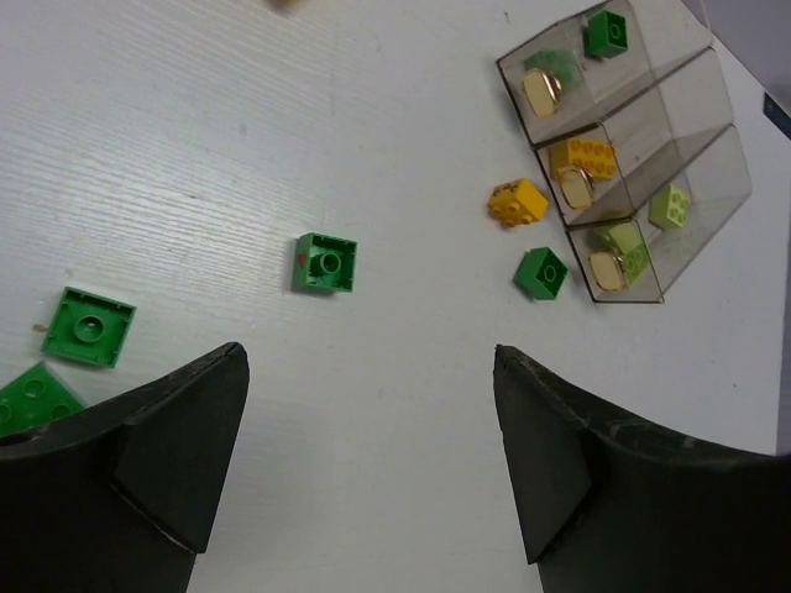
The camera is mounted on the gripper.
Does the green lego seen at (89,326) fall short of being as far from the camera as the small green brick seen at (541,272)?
Yes
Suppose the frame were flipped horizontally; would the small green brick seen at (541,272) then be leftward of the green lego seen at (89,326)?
Yes
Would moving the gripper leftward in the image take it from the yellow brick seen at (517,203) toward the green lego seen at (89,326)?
Yes
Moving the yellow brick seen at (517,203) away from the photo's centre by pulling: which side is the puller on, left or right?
Right
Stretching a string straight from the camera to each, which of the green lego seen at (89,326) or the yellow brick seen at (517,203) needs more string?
The yellow brick
